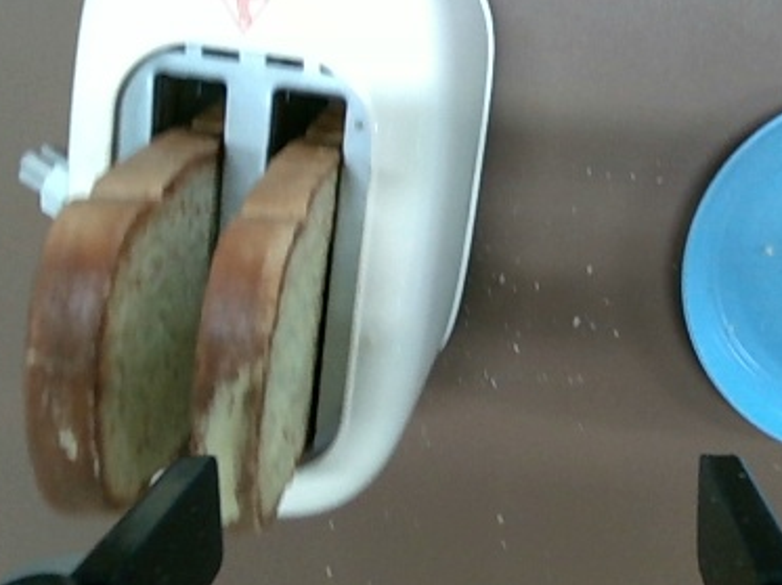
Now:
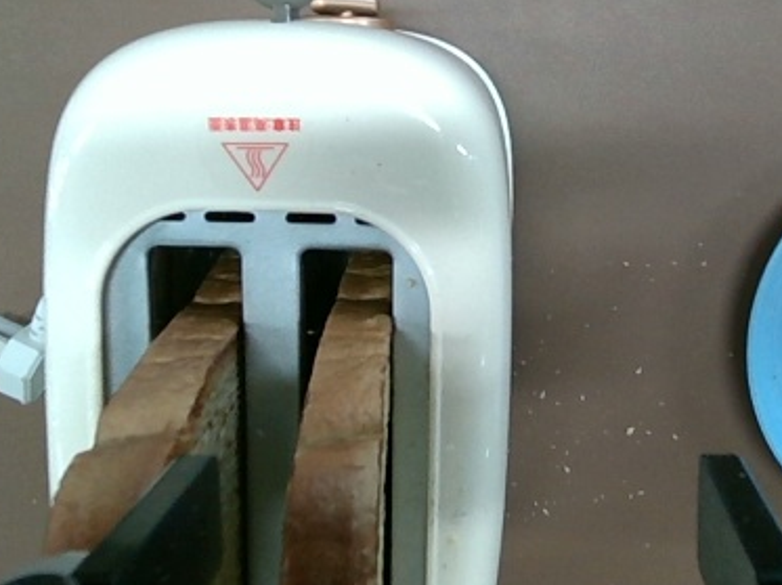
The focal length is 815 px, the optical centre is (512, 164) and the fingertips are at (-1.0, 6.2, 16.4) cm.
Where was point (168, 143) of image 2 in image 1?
out of view
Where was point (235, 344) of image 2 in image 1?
[215, 159]
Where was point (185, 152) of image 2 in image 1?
out of view
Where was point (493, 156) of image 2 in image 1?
[441, 31]
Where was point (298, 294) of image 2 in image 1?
[270, 125]
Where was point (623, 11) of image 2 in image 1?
out of view
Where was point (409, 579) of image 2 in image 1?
[336, 369]
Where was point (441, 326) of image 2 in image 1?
[378, 163]
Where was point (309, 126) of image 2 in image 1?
out of view
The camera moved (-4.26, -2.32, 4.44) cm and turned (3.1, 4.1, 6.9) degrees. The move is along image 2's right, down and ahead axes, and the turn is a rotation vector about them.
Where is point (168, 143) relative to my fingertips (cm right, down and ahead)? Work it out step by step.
Match in image 1: out of view, so can't triangulate
Depth ≈ 21.0 cm
Right of the camera = (x − centre x) × depth / focal length = (168 − 512) × 21.0 / 815 = -8.9 cm
Down from the camera = (y − centre y) × depth / focal length = (143 − 164) × 21.0 / 815 = -0.5 cm
Offset = (right, down, depth) − fingertips = (-8.9, -0.5, 21.0) − (-1.0, 6.2, 16.4) = (-7.9, -6.7, 4.6) cm
If I closed now, would that point be between the fingertips? no
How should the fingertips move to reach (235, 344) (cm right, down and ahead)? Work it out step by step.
Match in image 1: (215, 159)
Lens distortion: small
With the camera's turn undone = (215, 159) rotated by (-3.1, -4.1, -6.9) degrees = (151, 244)
Shift in y = 244 − 344 = -100 px
Pixels from centre = 244 − 164 = 80 px
Depth = (focal length × move down − pixels from centre × move ahead) / shift = (815 × (-2.32) − 80 × 4.44) / (-100) = (-1890.8 − 355.2) / (-100) = -2246 / (-100) = 22.5 cm
Right of the camera = (x − centre x) × depth / focal length = (235 − 512) × 22.5 / 815 = -7.6 cm
Down from the camera = (y − centre y) × depth / focal length = (344 − 164) × 22.5 / 815 = 5.0 cm
Offset = (right, down, depth) − fingertips = (-7.6, 5.0, 22.5) − (-1.0, 6.2, 16.4) = (-6.6, -1.2, 6.1) cm
If I closed now, would that point be between the fingertips? no
